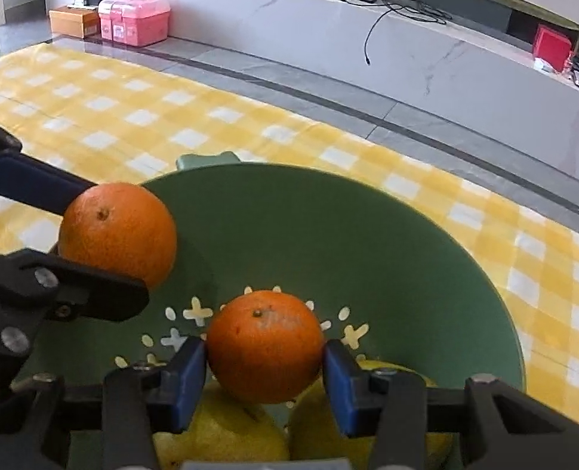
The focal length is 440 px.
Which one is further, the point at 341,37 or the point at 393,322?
the point at 341,37

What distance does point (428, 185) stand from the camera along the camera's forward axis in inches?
15.24

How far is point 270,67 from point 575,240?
57.94 inches

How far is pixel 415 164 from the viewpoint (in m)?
0.413

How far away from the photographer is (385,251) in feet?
0.754

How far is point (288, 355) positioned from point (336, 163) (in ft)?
0.913

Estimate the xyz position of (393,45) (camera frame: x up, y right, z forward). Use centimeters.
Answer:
(65.4, 36.4, 141.9)

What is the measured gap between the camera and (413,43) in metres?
1.385

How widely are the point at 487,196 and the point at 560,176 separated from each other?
1.231 metres

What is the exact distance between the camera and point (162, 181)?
21.1cm

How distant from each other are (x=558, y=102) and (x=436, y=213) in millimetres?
1247

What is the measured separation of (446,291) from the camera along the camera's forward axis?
206mm

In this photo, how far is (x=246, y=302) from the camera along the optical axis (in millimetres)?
145

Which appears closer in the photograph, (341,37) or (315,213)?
(315,213)

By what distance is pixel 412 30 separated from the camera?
1.360m

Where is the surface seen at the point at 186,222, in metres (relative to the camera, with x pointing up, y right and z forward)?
(0.007, -0.053, 0.226)

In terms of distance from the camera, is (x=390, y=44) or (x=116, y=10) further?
(x=116, y=10)

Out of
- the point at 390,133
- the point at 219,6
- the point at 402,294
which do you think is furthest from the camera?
the point at 219,6

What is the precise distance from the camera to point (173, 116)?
0.425m

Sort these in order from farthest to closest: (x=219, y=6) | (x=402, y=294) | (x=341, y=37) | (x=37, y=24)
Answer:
(x=37, y=24)
(x=219, y=6)
(x=341, y=37)
(x=402, y=294)

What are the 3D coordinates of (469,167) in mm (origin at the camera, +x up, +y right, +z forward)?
(204, 547, 1273)

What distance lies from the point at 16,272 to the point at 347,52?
1.587 meters

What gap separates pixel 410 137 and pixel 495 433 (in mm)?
1374
